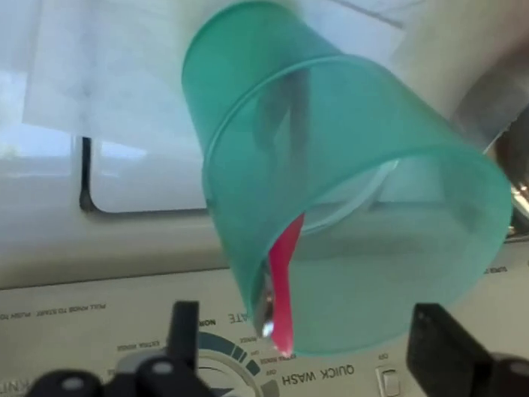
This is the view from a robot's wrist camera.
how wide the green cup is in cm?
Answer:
Roughly 8.1 cm.
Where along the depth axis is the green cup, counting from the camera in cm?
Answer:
Roughly 15.4 cm.
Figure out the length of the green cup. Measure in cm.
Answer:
Roughly 14.7 cm.
